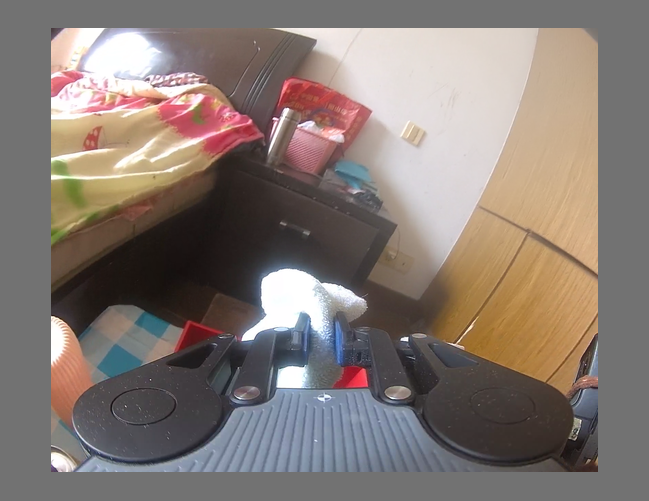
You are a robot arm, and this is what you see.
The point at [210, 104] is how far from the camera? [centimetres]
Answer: approximately 66.5 centimetres
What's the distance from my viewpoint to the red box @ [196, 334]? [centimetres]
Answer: approximately 31.6 centimetres
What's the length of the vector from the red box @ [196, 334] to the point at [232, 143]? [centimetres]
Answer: approximately 53.8 centimetres
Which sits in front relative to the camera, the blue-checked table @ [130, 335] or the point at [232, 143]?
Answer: the blue-checked table @ [130, 335]
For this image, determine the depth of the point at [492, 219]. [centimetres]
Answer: approximately 90.3 centimetres
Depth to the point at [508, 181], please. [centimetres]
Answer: approximately 84.2 centimetres
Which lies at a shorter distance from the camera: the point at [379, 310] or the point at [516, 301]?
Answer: the point at [516, 301]
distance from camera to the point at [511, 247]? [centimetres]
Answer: approximately 74.4 centimetres
